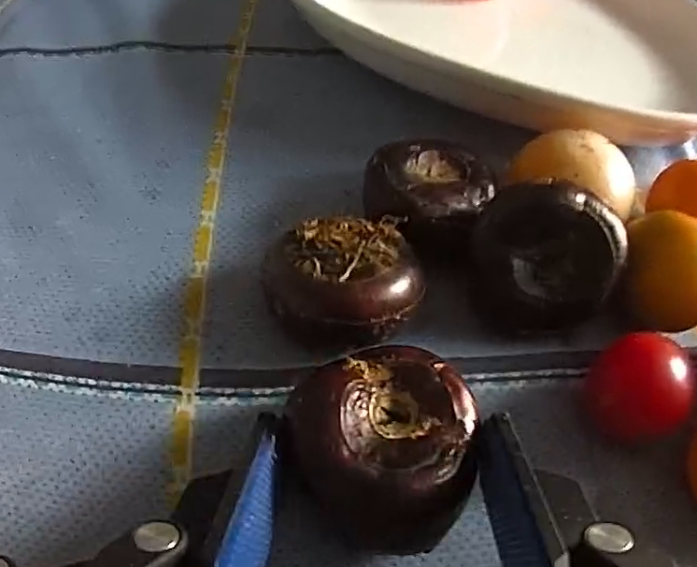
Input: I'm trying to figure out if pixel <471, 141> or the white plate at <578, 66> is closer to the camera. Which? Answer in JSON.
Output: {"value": "pixel <471, 141>"}
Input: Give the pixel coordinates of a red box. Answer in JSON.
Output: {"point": null}
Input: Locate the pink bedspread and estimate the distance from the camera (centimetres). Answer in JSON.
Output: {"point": null, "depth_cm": null}
